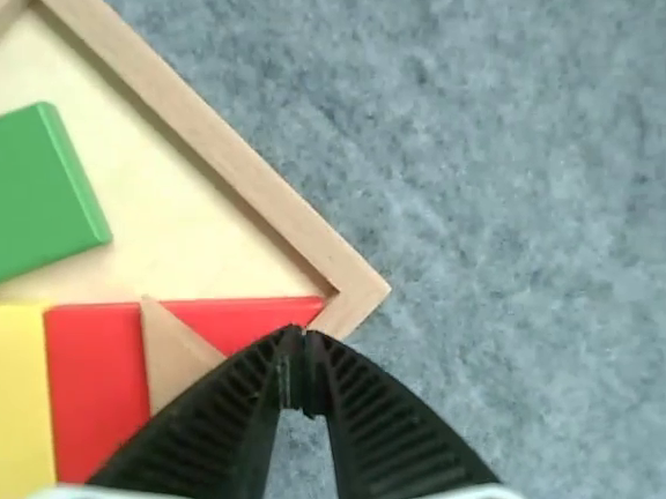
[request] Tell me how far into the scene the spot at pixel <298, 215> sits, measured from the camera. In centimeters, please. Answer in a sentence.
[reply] In camera coordinates, the spot at pixel <298, 215> has a depth of 13.1cm.
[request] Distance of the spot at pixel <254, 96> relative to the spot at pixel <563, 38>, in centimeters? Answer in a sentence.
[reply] The straight-line distance between the spot at pixel <563, 38> and the spot at pixel <254, 96> is 8.4cm.
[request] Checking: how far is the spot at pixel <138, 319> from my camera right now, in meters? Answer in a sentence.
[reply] The distance from the camera to the spot at pixel <138, 319> is 0.129m.
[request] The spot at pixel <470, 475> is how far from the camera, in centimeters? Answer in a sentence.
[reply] The spot at pixel <470, 475> appears at a camera distance of 8.1cm.
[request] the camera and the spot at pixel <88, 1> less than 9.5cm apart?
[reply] No
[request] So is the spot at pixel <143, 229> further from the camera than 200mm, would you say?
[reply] No
